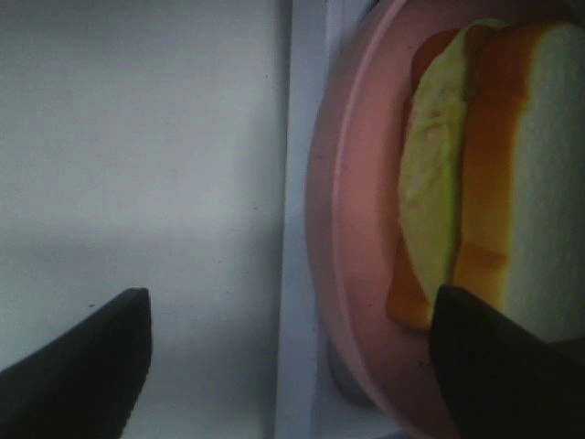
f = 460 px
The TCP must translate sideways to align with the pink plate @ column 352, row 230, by 0.03 m right.
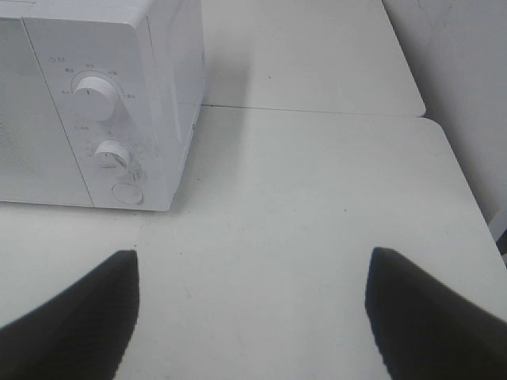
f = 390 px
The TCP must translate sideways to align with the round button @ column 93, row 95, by 0.13 m left.
